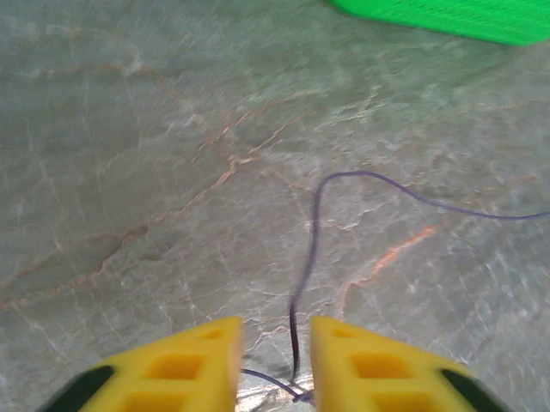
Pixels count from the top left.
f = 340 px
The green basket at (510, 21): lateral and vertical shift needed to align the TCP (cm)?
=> Slide 14.5 cm to the right and 8.5 cm up.
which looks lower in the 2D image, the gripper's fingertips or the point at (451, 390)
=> In the 2D image, the point at (451, 390) appears lower than the gripper's fingertips.
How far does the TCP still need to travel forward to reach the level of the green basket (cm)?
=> Close to 17.0 cm.
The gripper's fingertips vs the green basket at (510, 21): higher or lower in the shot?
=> The gripper's fingertips are lower in the shot.
